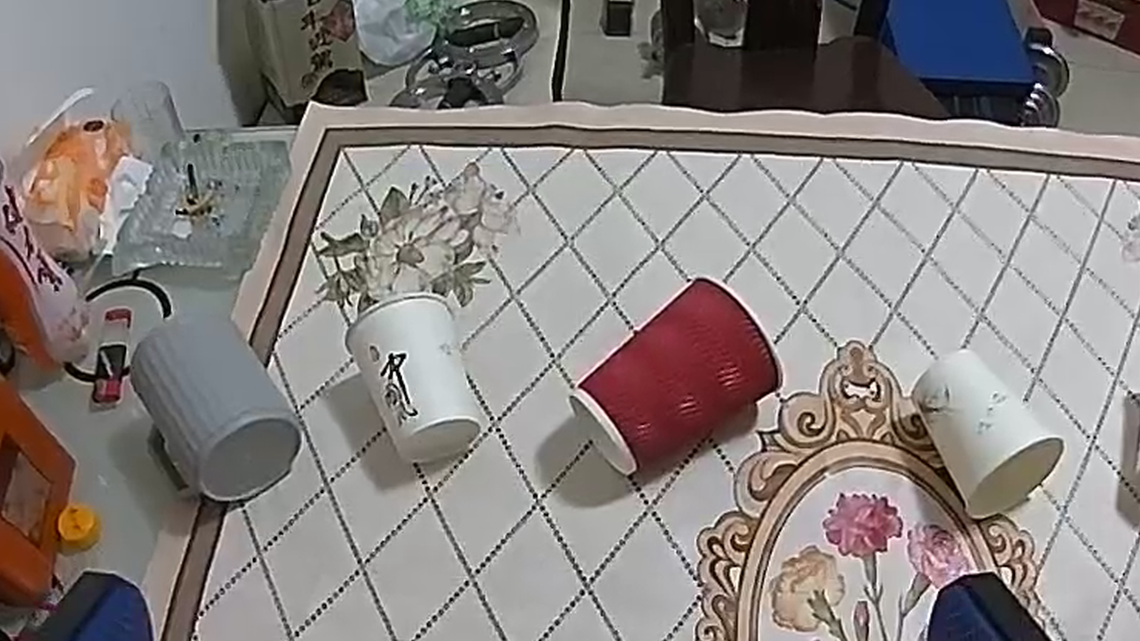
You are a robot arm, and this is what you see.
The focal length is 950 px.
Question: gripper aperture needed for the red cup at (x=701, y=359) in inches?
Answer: 2.9

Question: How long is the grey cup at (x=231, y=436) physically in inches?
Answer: 4.8

